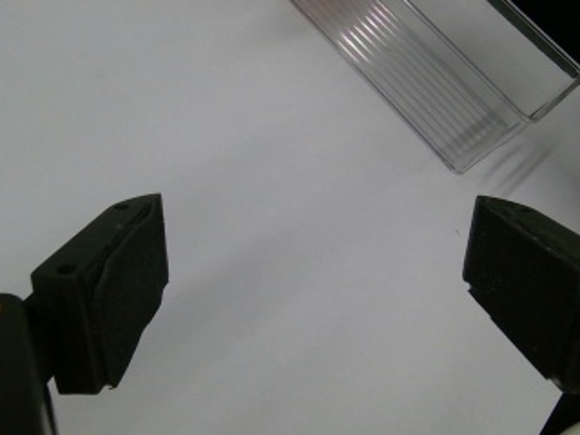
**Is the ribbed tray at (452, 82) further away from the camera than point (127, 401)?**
yep

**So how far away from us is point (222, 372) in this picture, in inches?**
about 8 inches

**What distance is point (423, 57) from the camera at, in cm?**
about 37 centimetres

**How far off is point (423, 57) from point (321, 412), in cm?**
about 32 centimetres

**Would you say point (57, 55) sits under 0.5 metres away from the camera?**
yep

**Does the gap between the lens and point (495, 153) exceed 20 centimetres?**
yep

